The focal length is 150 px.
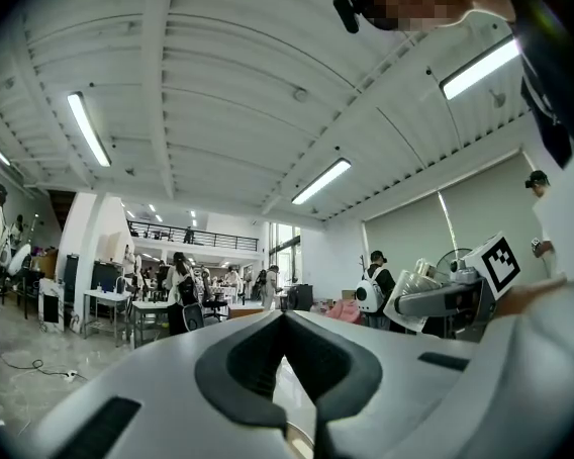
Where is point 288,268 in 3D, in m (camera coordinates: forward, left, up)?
(4.978, -0.053, -1.302)

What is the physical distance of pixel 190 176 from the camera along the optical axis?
7.720 feet

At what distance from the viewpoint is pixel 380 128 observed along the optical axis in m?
1.584

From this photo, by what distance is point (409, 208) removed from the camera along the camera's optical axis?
8.822ft

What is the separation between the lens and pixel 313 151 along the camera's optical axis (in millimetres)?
1914

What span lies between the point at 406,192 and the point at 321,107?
7.712ft

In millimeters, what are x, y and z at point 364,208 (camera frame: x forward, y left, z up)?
(3382, -1823, 499)

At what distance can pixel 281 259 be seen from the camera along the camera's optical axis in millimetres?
5033

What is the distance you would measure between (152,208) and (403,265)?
7.258 meters

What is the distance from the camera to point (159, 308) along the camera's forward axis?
1.668m

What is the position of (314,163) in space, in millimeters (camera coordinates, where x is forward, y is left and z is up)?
(2254, -432, 1030)

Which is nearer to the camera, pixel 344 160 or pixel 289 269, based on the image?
pixel 344 160

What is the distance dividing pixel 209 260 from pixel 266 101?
467.8cm

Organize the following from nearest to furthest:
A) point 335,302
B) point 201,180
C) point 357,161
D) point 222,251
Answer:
point 357,161
point 201,180
point 335,302
point 222,251

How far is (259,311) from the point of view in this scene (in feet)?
8.358

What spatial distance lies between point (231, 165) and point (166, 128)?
3.455 feet

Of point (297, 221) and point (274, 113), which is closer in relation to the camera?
point (274, 113)

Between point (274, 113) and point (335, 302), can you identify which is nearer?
point (274, 113)

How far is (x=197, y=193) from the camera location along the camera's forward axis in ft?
9.459

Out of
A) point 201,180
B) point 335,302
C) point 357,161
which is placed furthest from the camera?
point 335,302

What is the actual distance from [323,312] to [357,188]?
2754 millimetres

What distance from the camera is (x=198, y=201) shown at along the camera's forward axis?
2.886 m

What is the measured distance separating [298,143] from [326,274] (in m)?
3.445
